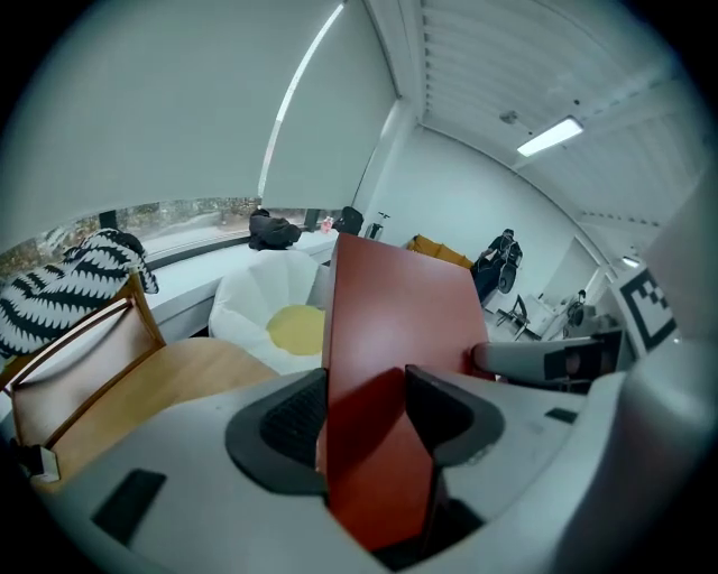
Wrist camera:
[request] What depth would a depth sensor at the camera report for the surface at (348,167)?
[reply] 173 cm.
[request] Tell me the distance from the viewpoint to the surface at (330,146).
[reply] 125 cm.
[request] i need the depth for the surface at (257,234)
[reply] 104 cm.
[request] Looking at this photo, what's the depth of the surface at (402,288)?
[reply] 12 cm.
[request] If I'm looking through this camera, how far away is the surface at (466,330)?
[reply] 13 cm.
